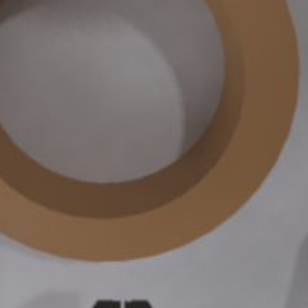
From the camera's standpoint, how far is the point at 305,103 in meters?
0.134

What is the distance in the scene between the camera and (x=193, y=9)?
12.1 cm

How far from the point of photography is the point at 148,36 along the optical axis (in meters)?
0.123

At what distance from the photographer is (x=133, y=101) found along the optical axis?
0.427 feet

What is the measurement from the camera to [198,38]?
12.4 cm

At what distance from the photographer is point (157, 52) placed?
12.5 cm
